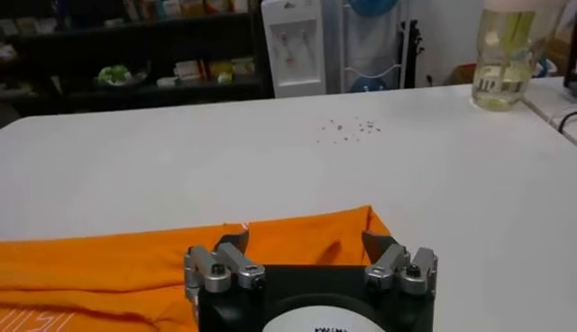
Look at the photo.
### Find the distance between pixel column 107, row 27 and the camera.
around 67.3 in

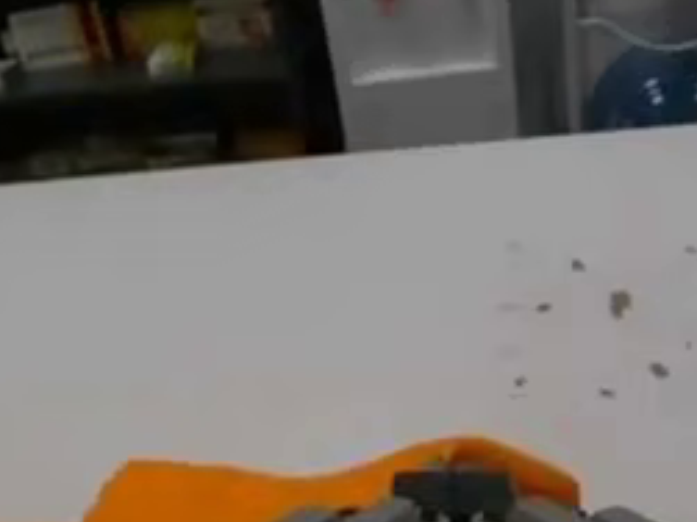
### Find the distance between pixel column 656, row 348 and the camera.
around 12.8 in

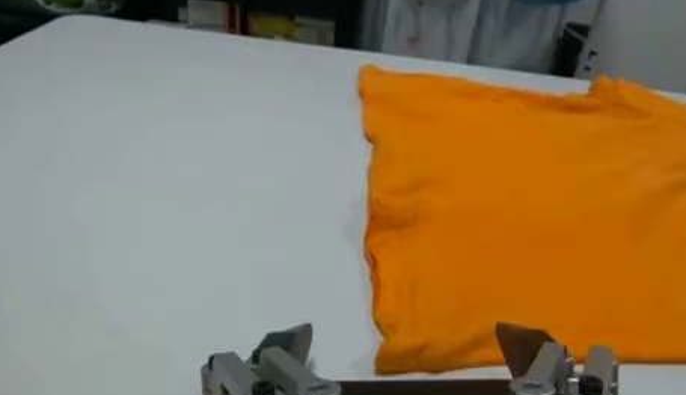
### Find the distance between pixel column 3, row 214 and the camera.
around 12.0 in

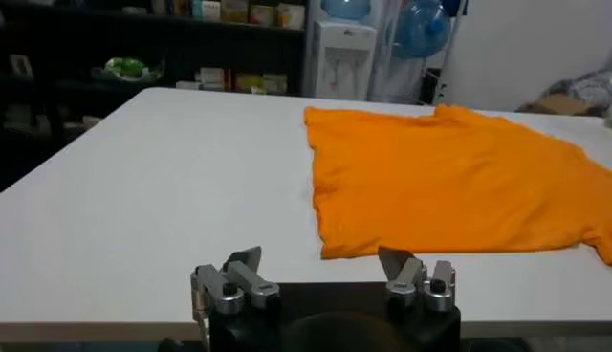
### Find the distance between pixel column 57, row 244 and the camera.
around 11.8 in

